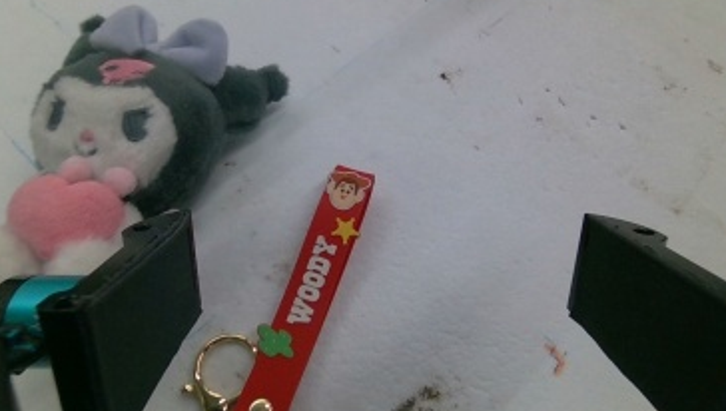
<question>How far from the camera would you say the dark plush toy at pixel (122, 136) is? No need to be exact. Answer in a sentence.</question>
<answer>The camera sees the dark plush toy at pixel (122, 136) at a depth of 5 inches.</answer>
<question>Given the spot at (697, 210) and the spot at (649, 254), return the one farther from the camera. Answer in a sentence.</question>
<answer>Given the spot at (697, 210) and the spot at (649, 254), the farther one from the lens is the spot at (697, 210).</answer>
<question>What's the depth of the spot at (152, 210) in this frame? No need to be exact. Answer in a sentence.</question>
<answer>In this image, the depth of the spot at (152, 210) is roughly 6 inches.</answer>
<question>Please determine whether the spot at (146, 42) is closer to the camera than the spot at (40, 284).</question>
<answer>no</answer>
